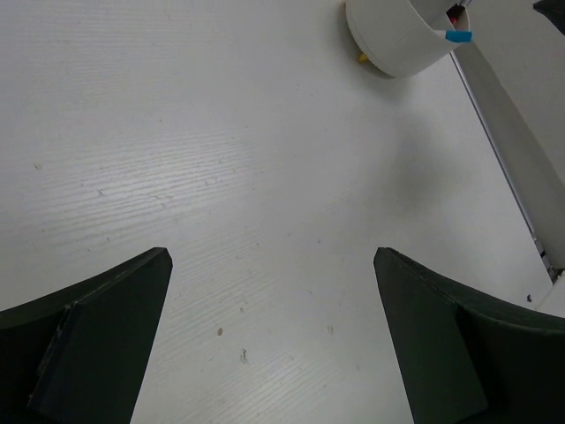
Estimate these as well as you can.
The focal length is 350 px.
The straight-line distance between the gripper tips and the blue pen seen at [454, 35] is 15.7 inches.
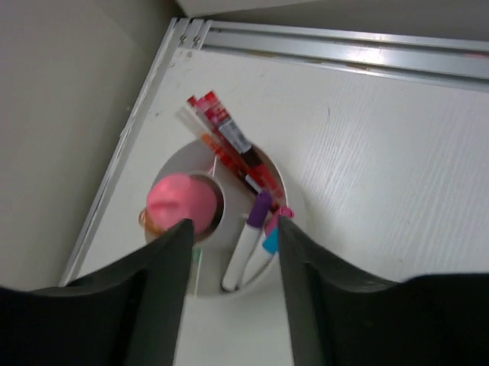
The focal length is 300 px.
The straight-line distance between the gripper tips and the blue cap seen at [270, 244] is 3.4 inches.
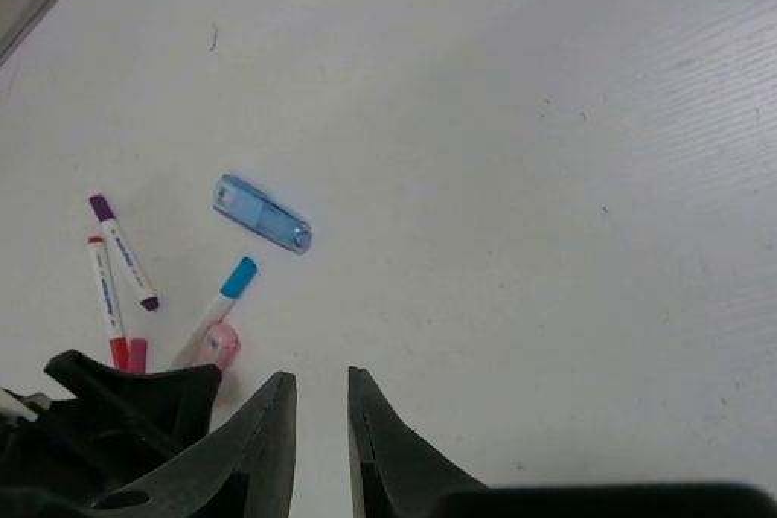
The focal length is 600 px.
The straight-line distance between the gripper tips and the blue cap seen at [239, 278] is 10.6 inches.
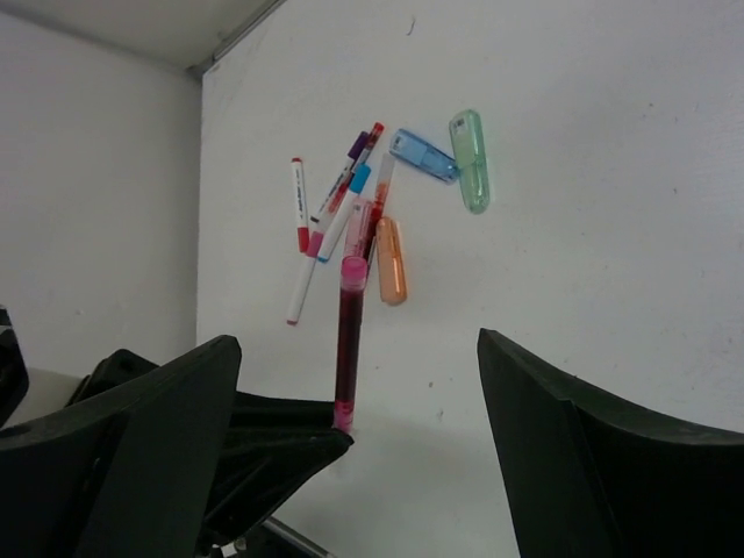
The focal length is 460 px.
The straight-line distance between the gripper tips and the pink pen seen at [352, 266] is 1.2 inches.
